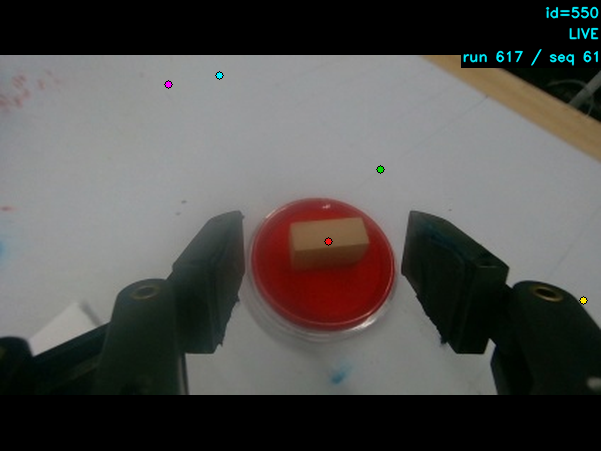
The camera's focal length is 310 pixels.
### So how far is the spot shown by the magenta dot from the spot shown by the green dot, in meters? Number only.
0.184

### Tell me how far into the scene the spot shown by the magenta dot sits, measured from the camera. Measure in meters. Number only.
0.250

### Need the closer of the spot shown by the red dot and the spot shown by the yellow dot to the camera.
spot shown by the red dot

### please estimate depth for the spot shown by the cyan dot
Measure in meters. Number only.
0.261

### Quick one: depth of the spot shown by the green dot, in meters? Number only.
0.218

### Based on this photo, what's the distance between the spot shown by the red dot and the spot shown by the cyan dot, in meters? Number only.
0.199

